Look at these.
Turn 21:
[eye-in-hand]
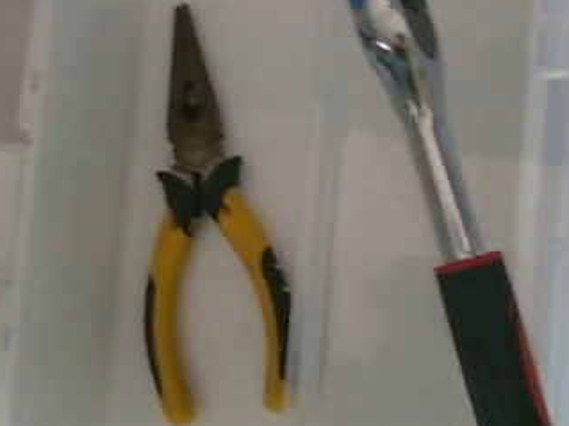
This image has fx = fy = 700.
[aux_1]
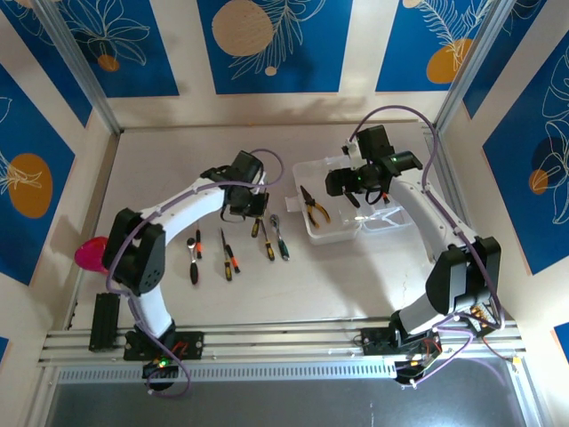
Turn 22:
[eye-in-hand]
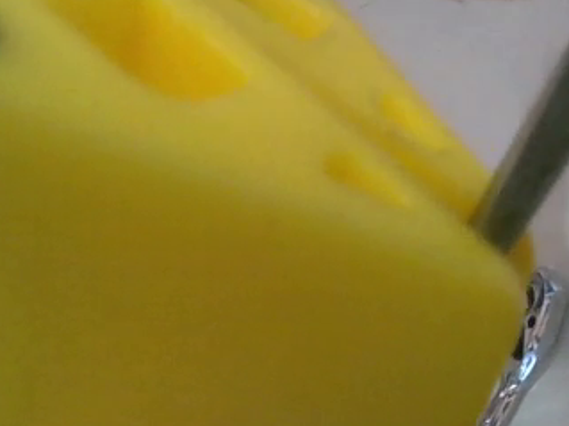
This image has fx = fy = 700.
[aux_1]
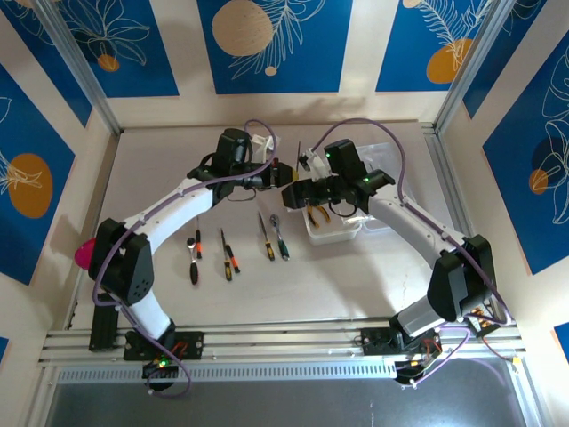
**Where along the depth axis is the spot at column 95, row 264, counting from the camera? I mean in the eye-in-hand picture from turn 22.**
About 1.2 inches.

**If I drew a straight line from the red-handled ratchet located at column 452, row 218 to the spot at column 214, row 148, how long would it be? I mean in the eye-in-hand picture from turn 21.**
About 4.7 inches, straight-line.

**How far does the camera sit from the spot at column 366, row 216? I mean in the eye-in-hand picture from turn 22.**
Depth: 1.6 inches.

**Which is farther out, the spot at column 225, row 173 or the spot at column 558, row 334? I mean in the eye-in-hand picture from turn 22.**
The spot at column 558, row 334 is farther.

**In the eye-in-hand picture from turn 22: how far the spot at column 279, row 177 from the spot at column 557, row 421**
Around 10.0 inches, point to point.

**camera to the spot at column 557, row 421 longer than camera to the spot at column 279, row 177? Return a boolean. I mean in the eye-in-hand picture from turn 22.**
true

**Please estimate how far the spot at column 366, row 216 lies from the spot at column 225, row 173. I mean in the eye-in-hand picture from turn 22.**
Straight line: 0.4 inches.

